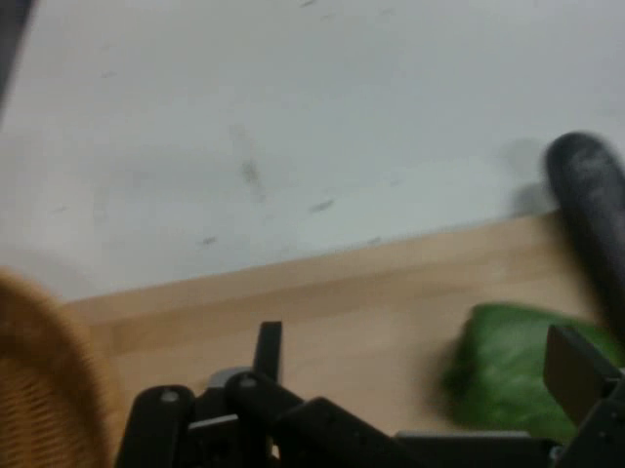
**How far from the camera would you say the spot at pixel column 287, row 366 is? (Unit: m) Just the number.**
0.366

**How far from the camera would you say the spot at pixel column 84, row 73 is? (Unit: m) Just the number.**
0.517

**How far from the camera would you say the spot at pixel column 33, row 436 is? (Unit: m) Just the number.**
0.353

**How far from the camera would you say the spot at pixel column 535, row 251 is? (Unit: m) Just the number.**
0.383

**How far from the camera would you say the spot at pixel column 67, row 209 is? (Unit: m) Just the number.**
0.453

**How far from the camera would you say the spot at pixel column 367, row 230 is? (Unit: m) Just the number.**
0.420

